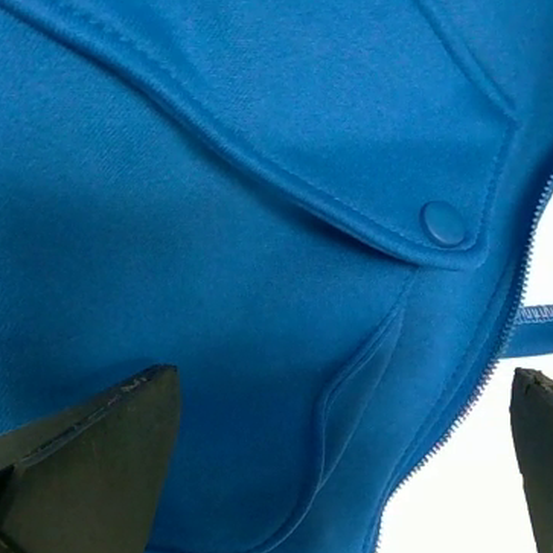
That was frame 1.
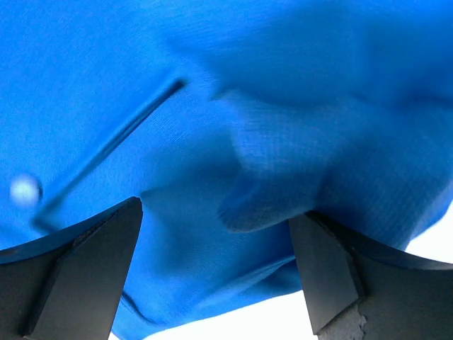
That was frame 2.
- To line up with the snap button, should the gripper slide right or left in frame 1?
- right
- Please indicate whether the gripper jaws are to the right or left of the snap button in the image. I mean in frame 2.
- right
